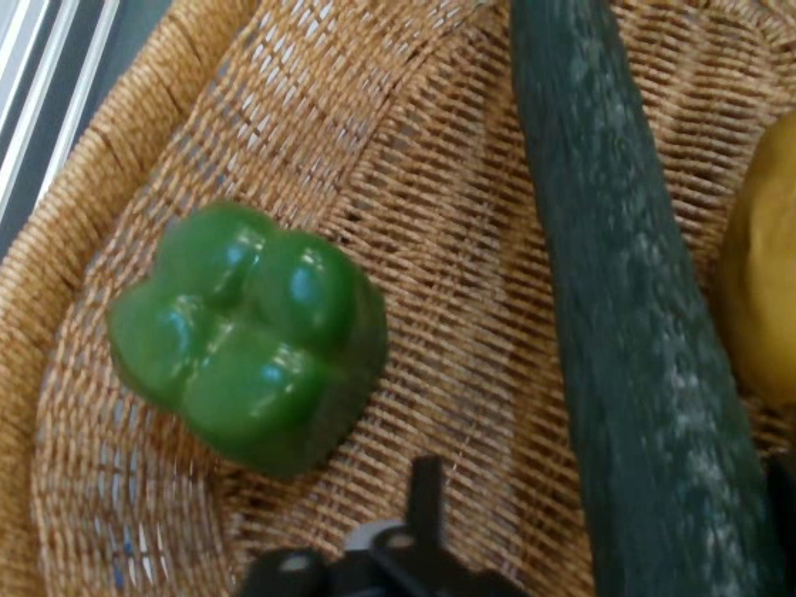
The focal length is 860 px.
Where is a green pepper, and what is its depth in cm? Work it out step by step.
Position in the image: (250, 334)
Opposite edges: (188, 426), (323, 239)
Apparent span = sqrt((323 - 188)**2 + (426 - 239)**2) = 231 px
Physical span ~ 5.8 cm
Distance from the camera = focal length * physical span / apparent span = 860 * 5.8 / 231 = 21.6 cm
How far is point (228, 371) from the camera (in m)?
0.212
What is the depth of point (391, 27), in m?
0.326
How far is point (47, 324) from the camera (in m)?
0.249
